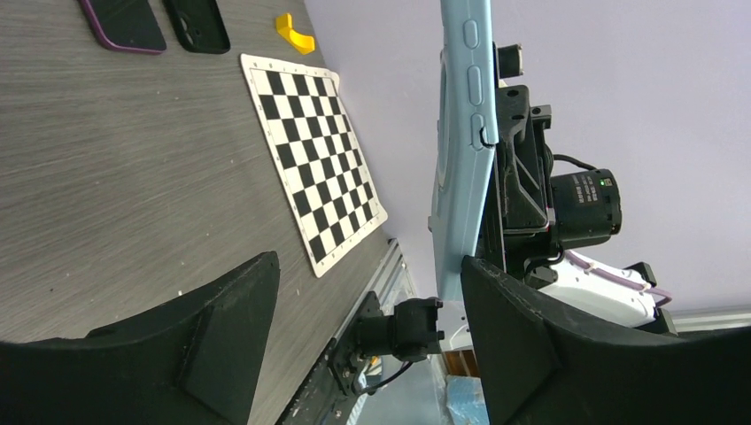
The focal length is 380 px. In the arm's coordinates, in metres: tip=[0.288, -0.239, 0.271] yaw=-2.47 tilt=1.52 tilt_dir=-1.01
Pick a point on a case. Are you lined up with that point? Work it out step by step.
Case: pixel (460, 177)
Going straight down, the gripper lands at: (24, 342)
Gap right in the picture ≈ -0.017 m, ignoring height (the point only appears right of the landing spot because of the viewpoint)
Gap up in the picture ≈ 0.012 m
Picture right, in the arm's axes = (cos(yaw), sin(yaw)) = (cos(-2.47), sin(-2.47)) = (-0.783, -0.622)
Picture up, in the arm's axes = (-sin(yaw), cos(yaw)) = (0.622, -0.783)
Move = gap right * picture right + gap up * picture up = -0.017 * (-0.783, -0.622) + 0.012 * (0.622, -0.783) = (0.021, 0.001) m
Goal = tip + move = (0.288, -0.239) + (0.021, 0.001) = (0.309, -0.238) m
Distance to move = sqrt(0.021^2 + 0.001^2) = 0.021 m
Lined up (within 0.02 m)? 0.021 >= 0.02, so no
